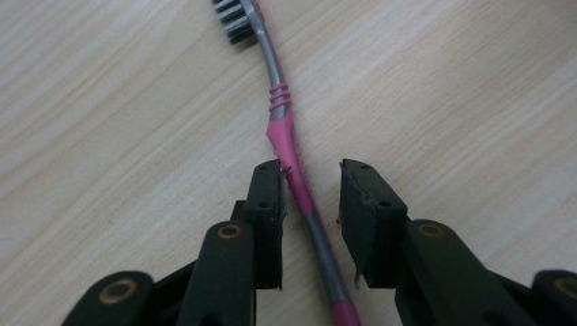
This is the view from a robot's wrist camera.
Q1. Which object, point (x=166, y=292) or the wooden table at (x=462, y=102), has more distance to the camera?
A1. the wooden table at (x=462, y=102)

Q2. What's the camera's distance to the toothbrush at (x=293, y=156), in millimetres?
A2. about 114 millimetres

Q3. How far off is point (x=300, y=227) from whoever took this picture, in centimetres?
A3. about 11.5 centimetres

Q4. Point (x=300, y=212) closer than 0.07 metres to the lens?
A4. no

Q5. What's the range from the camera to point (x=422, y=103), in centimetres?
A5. about 11.5 centimetres

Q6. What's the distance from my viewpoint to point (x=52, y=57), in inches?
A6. about 5.5 inches

